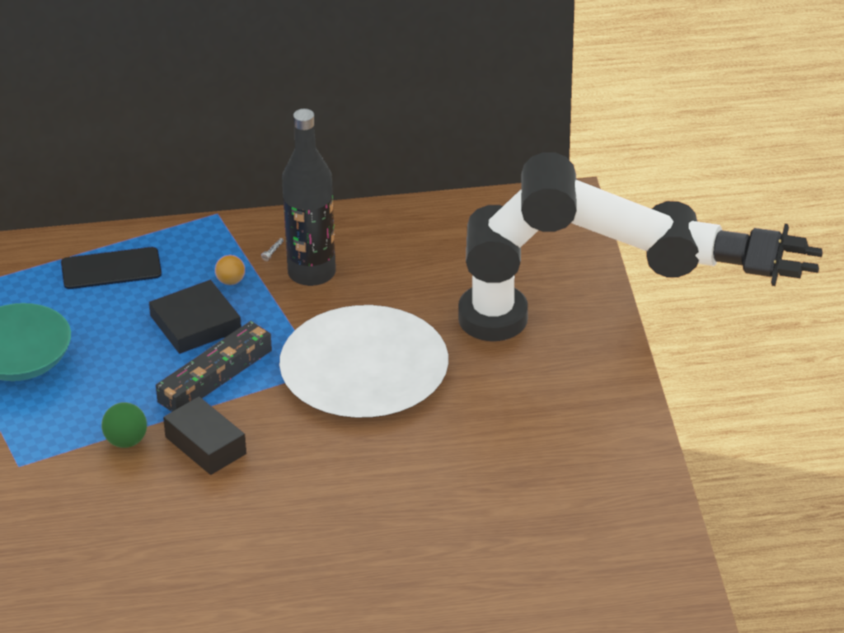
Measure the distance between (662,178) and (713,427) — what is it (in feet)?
2.61

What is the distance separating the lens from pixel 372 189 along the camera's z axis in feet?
14.71

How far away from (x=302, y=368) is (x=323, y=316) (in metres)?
0.12

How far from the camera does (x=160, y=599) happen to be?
136.37 inches

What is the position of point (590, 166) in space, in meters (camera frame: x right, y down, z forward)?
(0.370, -0.328, 5.579)

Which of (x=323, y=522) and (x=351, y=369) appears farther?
(x=351, y=369)

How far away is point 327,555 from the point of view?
3.52 meters

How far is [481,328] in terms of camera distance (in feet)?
12.61

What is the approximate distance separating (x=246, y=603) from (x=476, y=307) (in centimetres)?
65.5

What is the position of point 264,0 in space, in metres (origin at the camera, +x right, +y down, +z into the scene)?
(-0.259, -0.522, 4.200)

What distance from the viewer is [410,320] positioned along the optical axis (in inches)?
152.62

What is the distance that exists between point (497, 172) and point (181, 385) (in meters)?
0.97

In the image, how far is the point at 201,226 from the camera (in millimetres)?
4084

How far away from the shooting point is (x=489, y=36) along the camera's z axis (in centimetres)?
430.7

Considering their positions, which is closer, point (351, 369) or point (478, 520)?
point (478, 520)

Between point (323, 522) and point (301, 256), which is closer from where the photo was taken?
point (323, 522)

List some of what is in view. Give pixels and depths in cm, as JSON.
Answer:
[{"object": "bottle", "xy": [308, 208], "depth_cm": 386.8}, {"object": "box", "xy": [194, 316], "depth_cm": 386.8}]

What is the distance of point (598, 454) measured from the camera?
3.67 m
